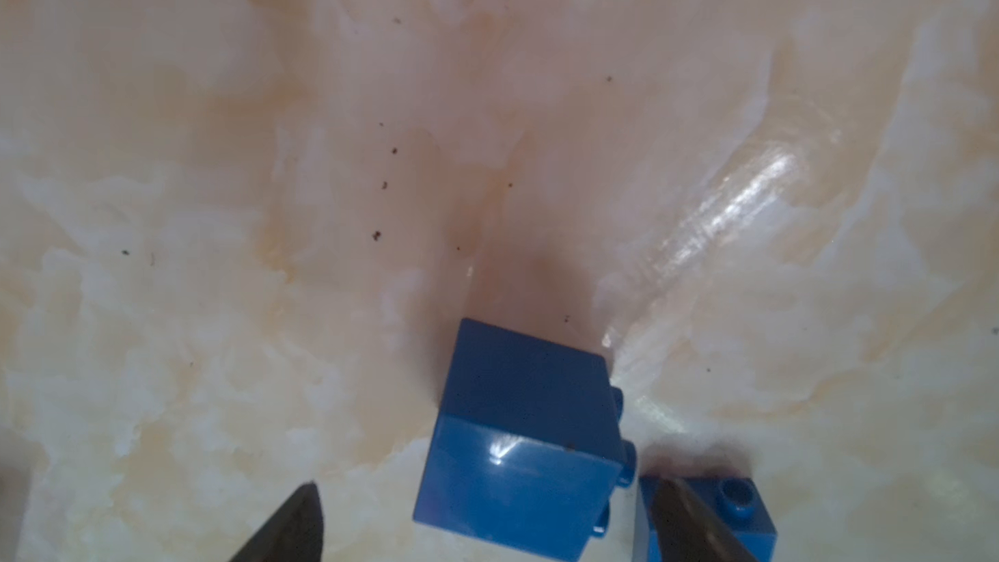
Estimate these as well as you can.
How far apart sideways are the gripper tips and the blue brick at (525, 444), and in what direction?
Right by 0.009 meters
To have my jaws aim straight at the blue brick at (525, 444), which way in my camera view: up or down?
Up
